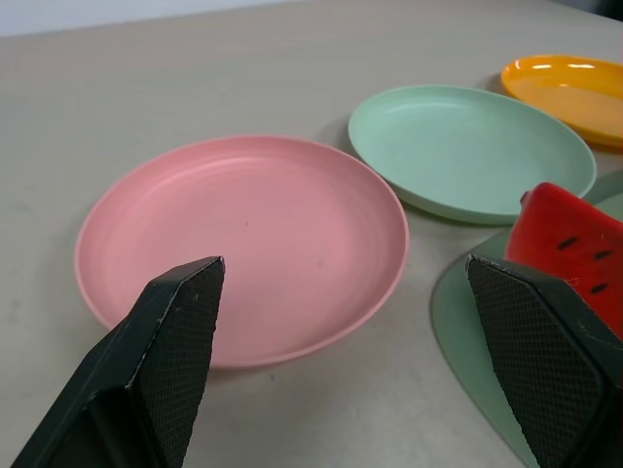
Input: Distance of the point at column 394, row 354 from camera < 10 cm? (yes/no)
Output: no
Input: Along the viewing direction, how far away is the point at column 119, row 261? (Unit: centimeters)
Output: 22.2 cm
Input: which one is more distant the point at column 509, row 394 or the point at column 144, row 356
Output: the point at column 509, row 394
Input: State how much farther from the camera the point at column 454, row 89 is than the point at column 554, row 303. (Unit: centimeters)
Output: 30.4 cm
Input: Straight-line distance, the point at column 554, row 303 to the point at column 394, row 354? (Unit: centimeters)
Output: 13.4 cm
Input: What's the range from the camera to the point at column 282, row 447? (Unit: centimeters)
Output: 16.2 cm
